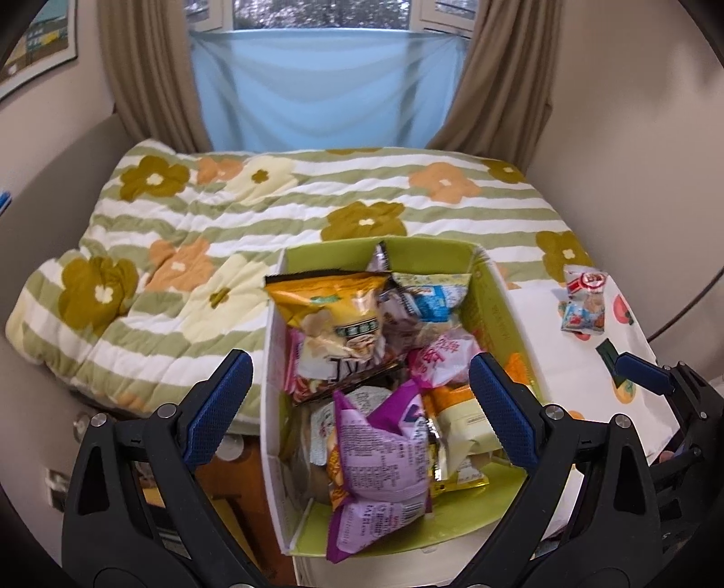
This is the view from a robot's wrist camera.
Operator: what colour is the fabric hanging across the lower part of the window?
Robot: It's light blue.
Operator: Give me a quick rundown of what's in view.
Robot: A box full of packaged snacks sits in front of a bed with a floral striped quilt, and one more small packet lies on a white cloth to the right. Behind the bed is a window with curtains on both sides and a sheet of fabric across its lower part. Dark gripper arms with padded tips show along the bottom of the frame.
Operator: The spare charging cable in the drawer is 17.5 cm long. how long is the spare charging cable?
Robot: The spare charging cable is 17.5 cm long.
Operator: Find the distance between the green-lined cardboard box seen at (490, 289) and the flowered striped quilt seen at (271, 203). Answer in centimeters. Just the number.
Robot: 84.2
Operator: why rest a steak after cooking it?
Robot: Resting lets the juices settle so less runs out when you cut it.
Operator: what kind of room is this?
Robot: a bedroom
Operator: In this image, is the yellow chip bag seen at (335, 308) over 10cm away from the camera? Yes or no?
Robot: yes
